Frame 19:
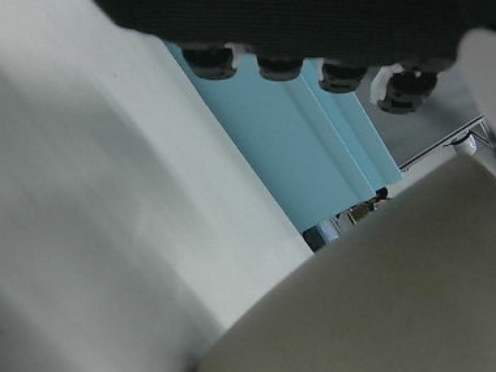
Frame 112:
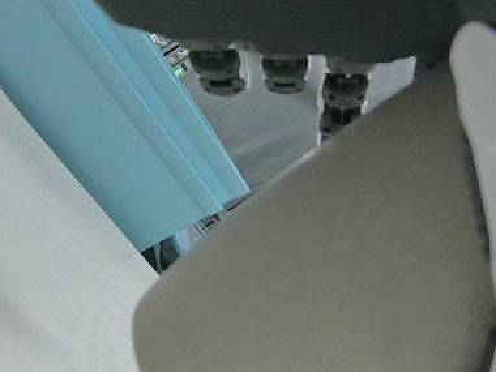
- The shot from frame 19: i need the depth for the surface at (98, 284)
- Seen from the camera, the surface at (98, 284) lies at a depth of 0.171m.
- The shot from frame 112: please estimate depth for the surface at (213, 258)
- The image puts the surface at (213, 258) at a depth of 0.122m.
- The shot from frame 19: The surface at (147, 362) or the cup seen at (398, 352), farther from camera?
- Seen from the camera, of the surface at (147, 362) and the cup seen at (398, 352) the further one is the surface at (147, 362).
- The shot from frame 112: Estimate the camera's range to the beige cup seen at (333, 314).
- The image puts the beige cup seen at (333, 314) at a depth of 0.107m.
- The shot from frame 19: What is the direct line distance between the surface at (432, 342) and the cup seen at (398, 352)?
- The distance of the surface at (432, 342) from the cup seen at (398, 352) is about 0.009m.
